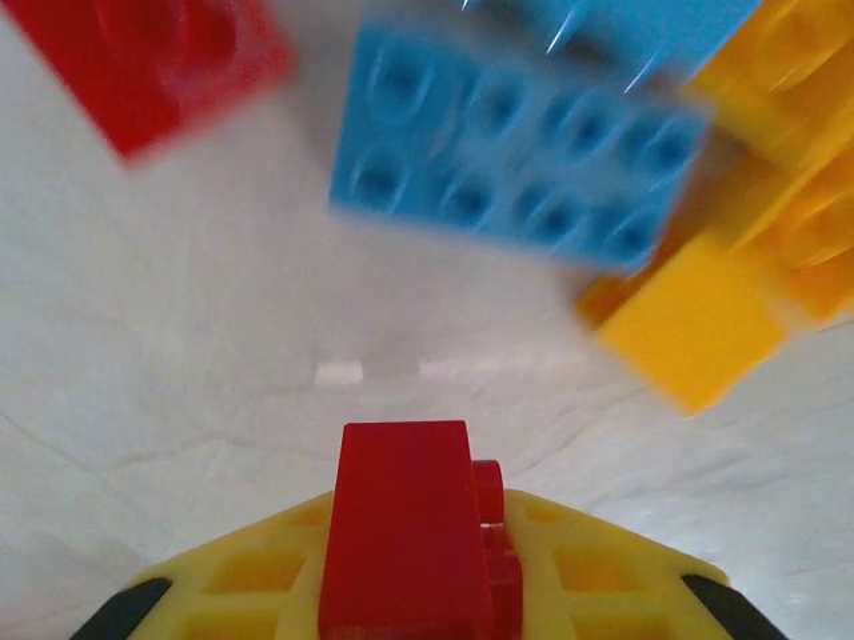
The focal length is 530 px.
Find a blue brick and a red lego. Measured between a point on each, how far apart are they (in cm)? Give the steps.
Blue brick: pixel (482, 146), depth ≈ 9.0 cm
Red lego: pixel (150, 66), depth ≈ 7.9 cm
Offset in the image plane ≈ 5.3 cm
Depth offset = 9.0 − 7.9 = 1.1 cm
Straight-line distance = √(offset in the image plane² + depth offset²) = √(5.3² + 1.1²) = 5.4 cm
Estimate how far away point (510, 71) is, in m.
0.085
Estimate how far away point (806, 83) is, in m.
0.092
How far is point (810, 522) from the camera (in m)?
0.171
